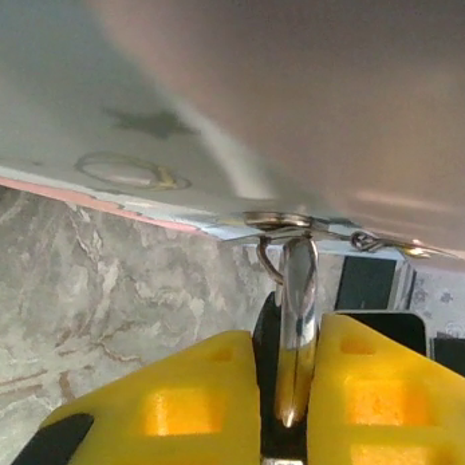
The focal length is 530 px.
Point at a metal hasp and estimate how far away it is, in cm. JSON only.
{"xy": [296, 358], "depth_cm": 7.3}
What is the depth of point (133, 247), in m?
0.154
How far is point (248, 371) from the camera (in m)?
0.073
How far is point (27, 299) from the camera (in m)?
0.120
